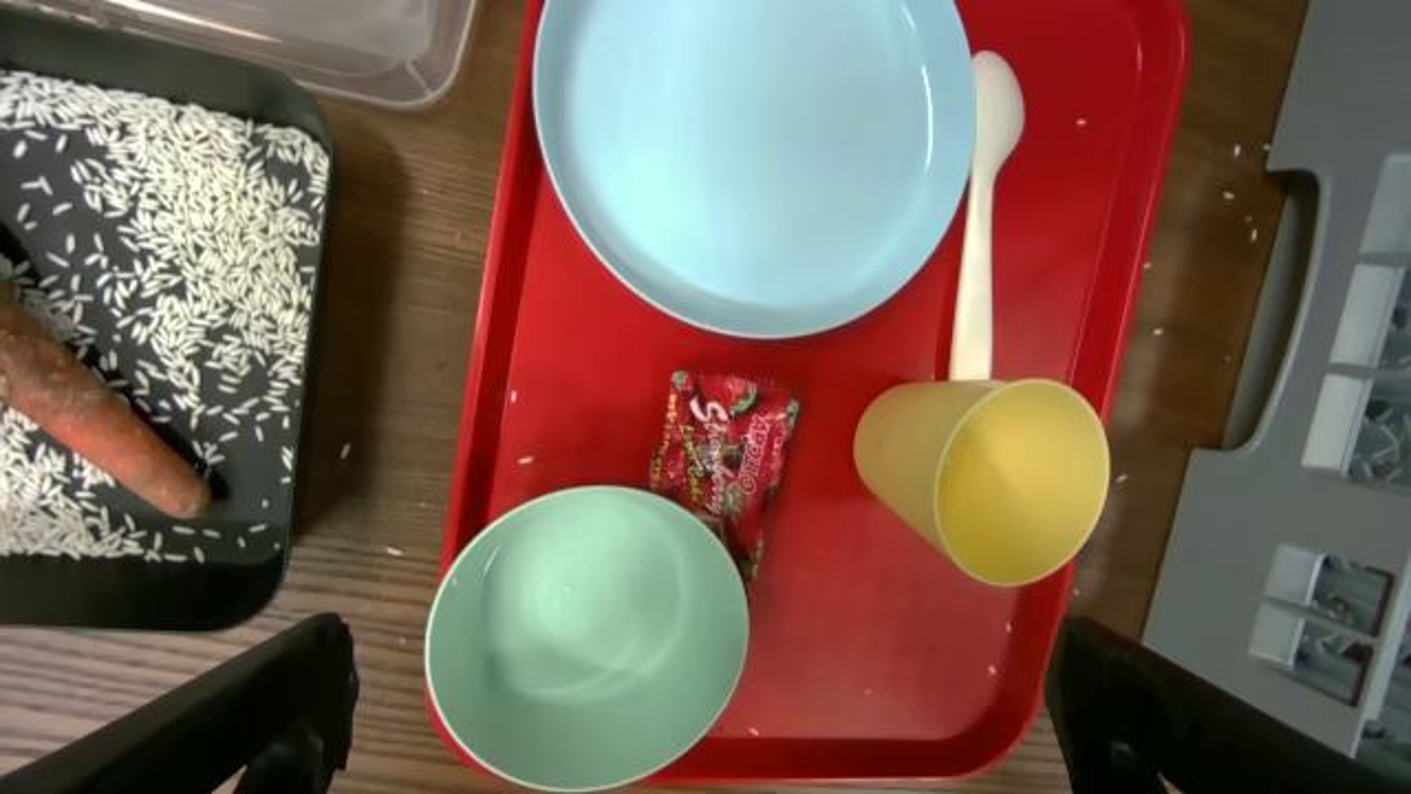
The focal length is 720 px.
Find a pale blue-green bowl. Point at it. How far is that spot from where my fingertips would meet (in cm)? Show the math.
Where the fingertips would meet: at (699, 652), depth ≈ 9.5 cm
Pale blue-green bowl: at (589, 616), depth ≈ 30.8 cm
Ahead = object depth - fingertip depth = 30.8 - 9.5 = 21.3 cm
Right of the fingertips ≈ -5.0 cm
Down from the fingertips ≈ 6.0 cm
Straight-line distance = √(ahead² + right² + down²) = √(21.3² + (-5.0)² + 6.0²) = 22.7 cm
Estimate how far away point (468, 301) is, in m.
0.28
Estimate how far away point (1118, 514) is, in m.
0.38
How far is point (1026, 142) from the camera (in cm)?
33.6
